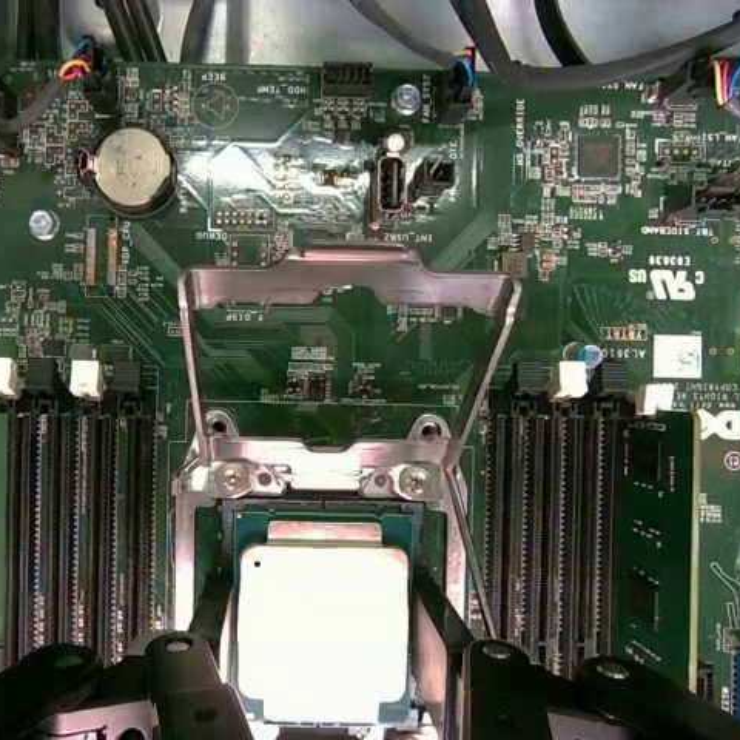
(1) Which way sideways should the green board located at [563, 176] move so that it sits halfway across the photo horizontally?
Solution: left
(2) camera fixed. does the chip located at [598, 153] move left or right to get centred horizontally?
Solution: left
